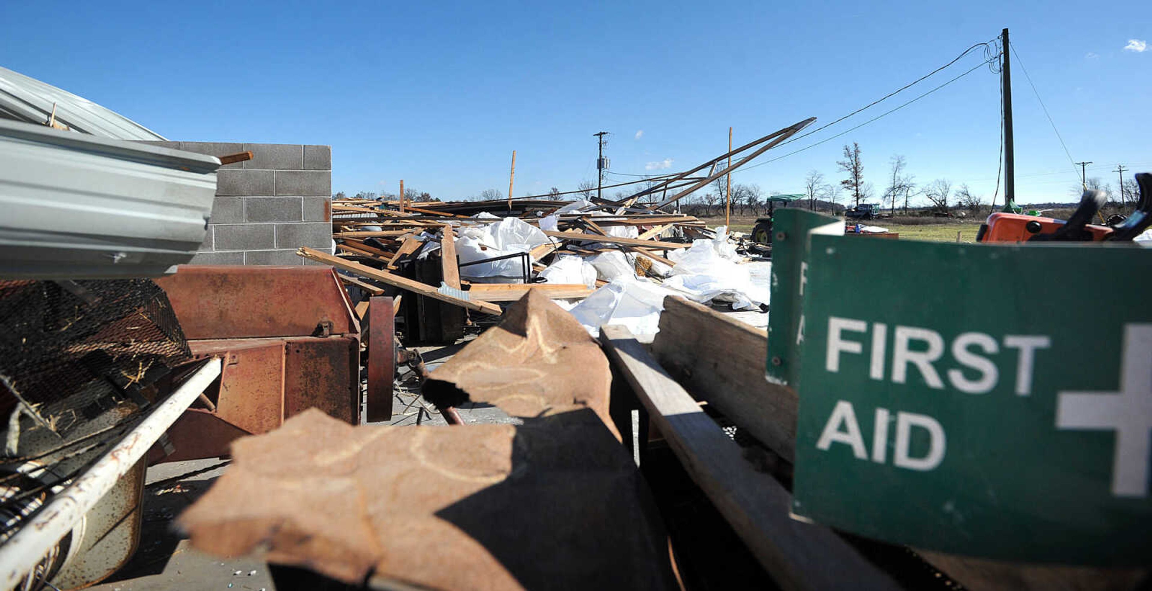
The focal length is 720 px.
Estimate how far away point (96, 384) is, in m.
2.408
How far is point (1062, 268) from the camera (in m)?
1.433
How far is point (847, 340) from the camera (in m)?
1.526
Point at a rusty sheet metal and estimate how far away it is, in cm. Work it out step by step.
Position in the image: (258, 302)
Edges: (157, 283), (350, 304)
Apparent span = √((350 - 157)² + (304 - 283)²) = 194 px
Physical span ≈ 77.2 cm
Distance from the camera = focal length · physical span / apparent span = 720 · 77.2 / 194 = 286.5 cm
